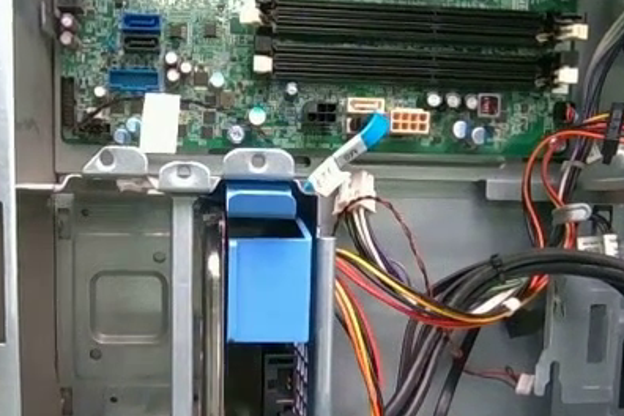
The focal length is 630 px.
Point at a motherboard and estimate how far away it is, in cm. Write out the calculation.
Pixel: (301, 3)
Opposite edges: (55, 7), (572, 15)
Size in the image = sqrt((572 - 55)^2 + (15 - 7)^2) = 517 px
Actual size ≈ 23.8 cm
Depth = focal length * actual size / size in the image = 630 * 23.8 / 517 = 29.0 cm
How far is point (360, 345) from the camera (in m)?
0.24
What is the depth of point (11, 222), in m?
0.14
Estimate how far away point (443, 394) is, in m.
0.32
